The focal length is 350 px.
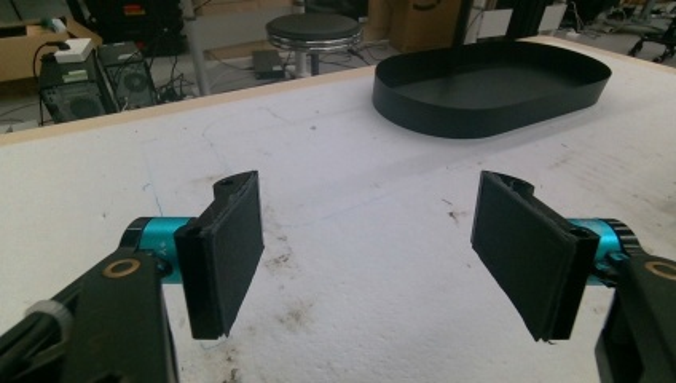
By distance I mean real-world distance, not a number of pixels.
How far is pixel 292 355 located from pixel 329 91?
0.31 m

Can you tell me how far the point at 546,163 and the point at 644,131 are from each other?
0.14m

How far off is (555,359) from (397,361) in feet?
0.24

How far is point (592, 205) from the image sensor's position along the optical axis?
0.25 meters

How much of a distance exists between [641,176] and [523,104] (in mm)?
109

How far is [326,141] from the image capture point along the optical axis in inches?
12.29

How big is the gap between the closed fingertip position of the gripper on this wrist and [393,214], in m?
0.13

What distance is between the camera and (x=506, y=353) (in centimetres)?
16.2

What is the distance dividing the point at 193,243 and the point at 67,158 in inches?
11.28

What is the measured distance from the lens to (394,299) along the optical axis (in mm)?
185

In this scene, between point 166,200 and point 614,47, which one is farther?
point 614,47

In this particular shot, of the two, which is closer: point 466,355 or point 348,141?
point 466,355

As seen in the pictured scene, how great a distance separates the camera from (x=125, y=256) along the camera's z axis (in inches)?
2.89

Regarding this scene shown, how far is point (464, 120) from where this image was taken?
30.8cm

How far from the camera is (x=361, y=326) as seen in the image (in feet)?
0.56

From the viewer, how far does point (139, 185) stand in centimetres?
25.6

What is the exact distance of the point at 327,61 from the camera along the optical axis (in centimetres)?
248.6

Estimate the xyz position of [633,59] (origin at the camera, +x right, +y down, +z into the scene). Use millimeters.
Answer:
(458, -204, 533)

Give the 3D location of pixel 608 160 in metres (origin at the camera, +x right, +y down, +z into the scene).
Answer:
(0.234, -0.027, 0.298)

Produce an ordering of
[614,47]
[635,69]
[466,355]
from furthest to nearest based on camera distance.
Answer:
[614,47] > [635,69] > [466,355]

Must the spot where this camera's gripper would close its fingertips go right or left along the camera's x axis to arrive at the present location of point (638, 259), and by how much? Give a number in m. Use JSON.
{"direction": "right", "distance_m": 0.050}

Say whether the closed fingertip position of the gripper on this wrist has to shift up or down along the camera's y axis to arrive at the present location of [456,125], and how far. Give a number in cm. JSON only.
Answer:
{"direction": "up", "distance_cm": 6.7}

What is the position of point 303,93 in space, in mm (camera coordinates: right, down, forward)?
(-39, -112, 393)

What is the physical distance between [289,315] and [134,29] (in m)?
2.77

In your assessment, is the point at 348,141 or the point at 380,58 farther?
the point at 380,58

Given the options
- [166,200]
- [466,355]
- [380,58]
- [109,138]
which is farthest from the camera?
[380,58]

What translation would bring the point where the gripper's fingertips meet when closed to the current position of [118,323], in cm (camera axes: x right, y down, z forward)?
(-4.5, 1.4, -5.9)
